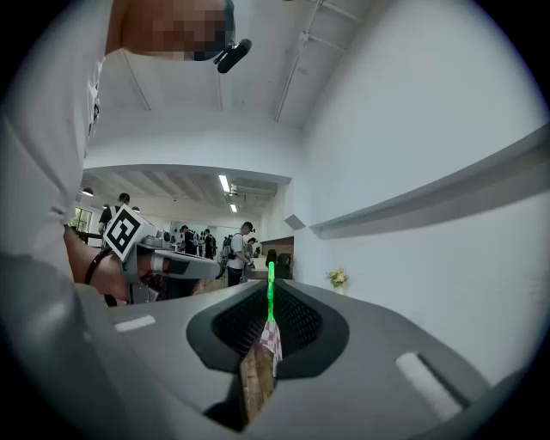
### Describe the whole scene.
A wide round view looks out over a grey gripper body with a dark ridged part in the middle and a bright green strip standing up from it. A person in light clothing is close by on the left, near a device with a black and white square marker. Behind them is a white room with several people and a bunch of flowers near the right wall.

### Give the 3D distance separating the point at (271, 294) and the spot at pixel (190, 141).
The distance from the point at (271, 294) to the spot at pixel (190, 141) is 218 cm.

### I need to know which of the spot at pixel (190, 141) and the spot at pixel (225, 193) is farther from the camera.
Of the pair the spot at pixel (190, 141) and the spot at pixel (225, 193), the one farther out is the spot at pixel (225, 193).

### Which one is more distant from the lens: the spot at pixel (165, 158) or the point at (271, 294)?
Between the spot at pixel (165, 158) and the point at (271, 294), the object deeper in the scene is the spot at pixel (165, 158).

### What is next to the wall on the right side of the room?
A small bunch of yellowish flowers is next to the right wall.

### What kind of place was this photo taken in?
It was taken indoors, in a large room with white walls and a white ceiling.

